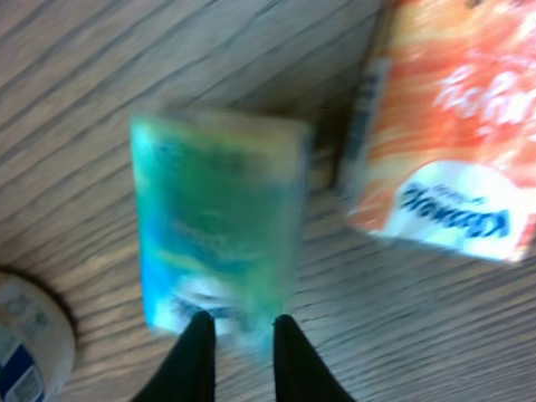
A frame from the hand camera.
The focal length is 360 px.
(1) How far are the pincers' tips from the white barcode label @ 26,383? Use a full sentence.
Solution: Right now, the white barcode label @ 26,383 is 90 millimeters from the gripper tips.
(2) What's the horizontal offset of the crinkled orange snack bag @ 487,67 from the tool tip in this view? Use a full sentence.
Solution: In the left-right direction, the crinkled orange snack bag is displaced from the claw by 58 millimeters to the right.
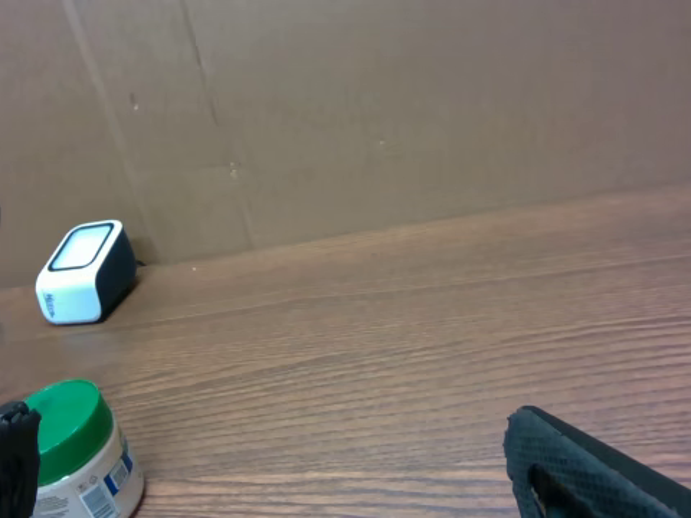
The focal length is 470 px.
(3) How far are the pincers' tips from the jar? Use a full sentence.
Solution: Right now, the jar is 236 millimeters from the gripper tips.
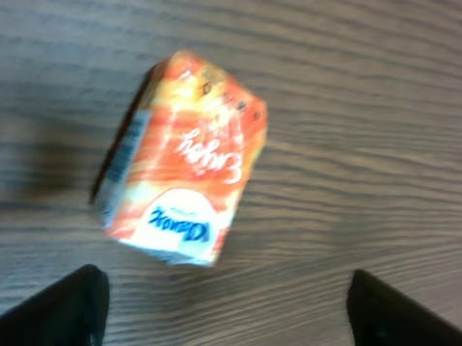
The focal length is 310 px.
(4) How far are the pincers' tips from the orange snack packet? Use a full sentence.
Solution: Right now, the orange snack packet is 56 millimeters from the gripper tips.
